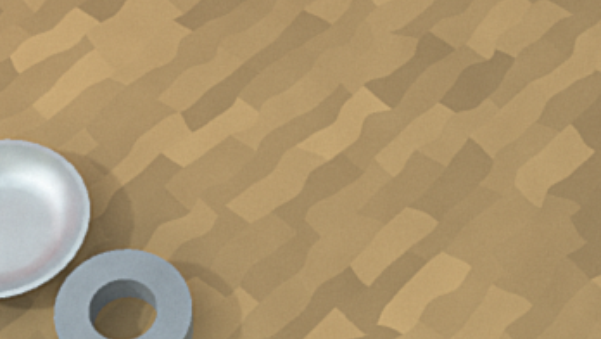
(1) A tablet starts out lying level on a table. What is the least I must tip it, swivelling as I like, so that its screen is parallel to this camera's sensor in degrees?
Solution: 34 deg
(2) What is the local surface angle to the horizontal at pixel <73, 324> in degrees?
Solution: 0 deg
